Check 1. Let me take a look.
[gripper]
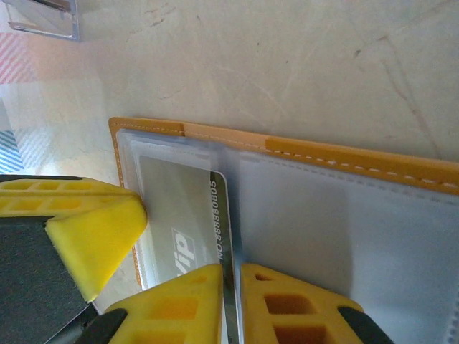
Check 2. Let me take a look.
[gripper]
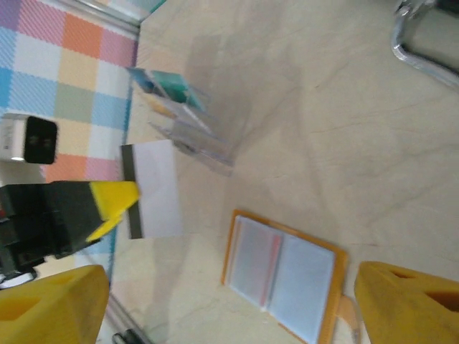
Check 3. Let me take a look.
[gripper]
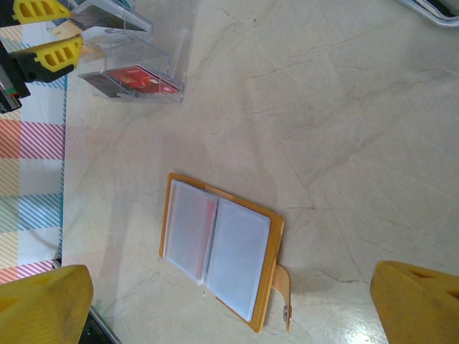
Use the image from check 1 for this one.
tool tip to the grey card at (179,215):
3 cm
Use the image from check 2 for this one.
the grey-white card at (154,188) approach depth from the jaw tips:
15 cm
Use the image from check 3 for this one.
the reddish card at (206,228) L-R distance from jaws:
2 cm left
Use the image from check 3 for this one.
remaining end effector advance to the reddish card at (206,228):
16 cm
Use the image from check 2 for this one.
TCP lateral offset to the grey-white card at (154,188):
7 cm left
